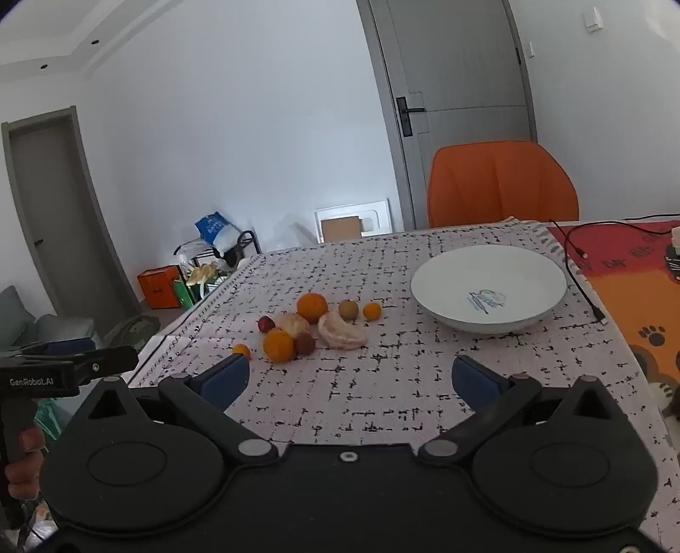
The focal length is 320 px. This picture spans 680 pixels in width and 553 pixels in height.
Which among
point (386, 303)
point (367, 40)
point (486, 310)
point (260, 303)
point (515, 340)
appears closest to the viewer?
point (515, 340)

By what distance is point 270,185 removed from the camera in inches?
77.94

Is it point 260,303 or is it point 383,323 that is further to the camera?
point 260,303

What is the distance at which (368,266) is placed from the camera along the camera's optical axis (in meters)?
0.571

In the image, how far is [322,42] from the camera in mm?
1481

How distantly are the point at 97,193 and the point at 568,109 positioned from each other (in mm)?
3486

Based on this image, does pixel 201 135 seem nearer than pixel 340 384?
No

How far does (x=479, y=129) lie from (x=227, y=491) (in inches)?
76.22

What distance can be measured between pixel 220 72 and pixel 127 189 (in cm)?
131.4

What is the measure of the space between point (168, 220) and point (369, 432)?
2.549 meters

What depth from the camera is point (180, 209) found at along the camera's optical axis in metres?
2.178

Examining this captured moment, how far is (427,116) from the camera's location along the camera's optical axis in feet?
5.256

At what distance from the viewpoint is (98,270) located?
2.139 meters

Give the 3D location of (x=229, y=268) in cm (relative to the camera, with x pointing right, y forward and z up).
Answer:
(-83.5, 210.6, 8.3)

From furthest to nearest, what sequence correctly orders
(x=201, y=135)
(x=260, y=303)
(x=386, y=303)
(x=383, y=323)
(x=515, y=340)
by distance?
(x=201, y=135) → (x=260, y=303) → (x=386, y=303) → (x=383, y=323) → (x=515, y=340)

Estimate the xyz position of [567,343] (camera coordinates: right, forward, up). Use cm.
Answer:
(24.4, 28.9, -7.0)

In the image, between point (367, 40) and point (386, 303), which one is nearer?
point (386, 303)

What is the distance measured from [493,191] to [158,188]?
7.761 feet

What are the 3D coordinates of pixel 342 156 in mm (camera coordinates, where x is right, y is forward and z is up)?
(-40, 1810, 743)

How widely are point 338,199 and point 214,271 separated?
0.996 m

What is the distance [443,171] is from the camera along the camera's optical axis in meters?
0.839

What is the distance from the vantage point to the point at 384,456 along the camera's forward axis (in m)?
0.054

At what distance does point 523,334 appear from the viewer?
0.325m
